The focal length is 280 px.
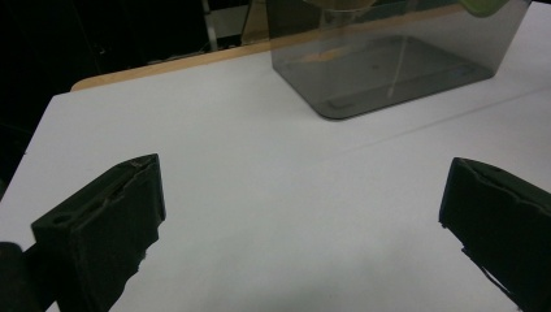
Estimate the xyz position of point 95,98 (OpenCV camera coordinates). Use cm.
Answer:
(-22.3, -7.2, 34.6)

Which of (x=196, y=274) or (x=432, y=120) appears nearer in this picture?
(x=196, y=274)

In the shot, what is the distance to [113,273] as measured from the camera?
66 millimetres

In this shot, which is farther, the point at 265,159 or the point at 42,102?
the point at 42,102

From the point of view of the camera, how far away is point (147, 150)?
259 mm

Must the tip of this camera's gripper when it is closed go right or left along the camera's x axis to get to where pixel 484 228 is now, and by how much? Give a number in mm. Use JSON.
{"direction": "right", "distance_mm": 45}

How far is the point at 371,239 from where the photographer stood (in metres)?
0.174

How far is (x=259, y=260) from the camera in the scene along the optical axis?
169 millimetres

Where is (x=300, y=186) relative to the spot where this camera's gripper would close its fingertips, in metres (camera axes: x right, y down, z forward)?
(0.009, 0.015, 0.098)

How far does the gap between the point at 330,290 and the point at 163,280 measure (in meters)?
0.096

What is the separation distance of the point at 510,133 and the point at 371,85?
125 millimetres

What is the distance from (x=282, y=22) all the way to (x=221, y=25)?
1.489 meters

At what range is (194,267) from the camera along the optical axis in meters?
0.168

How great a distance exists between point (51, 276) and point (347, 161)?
0.661ft

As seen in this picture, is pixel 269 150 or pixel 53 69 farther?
pixel 53 69

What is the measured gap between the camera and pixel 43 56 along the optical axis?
41.37 inches

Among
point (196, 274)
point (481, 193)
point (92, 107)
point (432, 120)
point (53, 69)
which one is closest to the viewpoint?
point (481, 193)

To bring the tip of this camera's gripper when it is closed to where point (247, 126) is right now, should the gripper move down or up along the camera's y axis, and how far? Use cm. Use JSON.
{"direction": "up", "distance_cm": 3.6}

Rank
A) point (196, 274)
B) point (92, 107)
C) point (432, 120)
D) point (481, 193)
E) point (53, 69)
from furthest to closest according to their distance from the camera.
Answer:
point (53, 69), point (92, 107), point (432, 120), point (196, 274), point (481, 193)

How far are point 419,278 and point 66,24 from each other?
1.334 m

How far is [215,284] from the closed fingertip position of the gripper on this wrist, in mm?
91

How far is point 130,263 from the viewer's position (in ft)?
0.239

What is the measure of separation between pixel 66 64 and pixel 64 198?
45.86 inches

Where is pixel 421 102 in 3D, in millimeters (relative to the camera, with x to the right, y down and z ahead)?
(150, -56, 288)

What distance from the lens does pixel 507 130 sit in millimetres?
244

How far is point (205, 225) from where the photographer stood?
19.1cm

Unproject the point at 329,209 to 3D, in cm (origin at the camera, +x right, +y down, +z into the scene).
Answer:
(3.7, 3.7, 19.3)
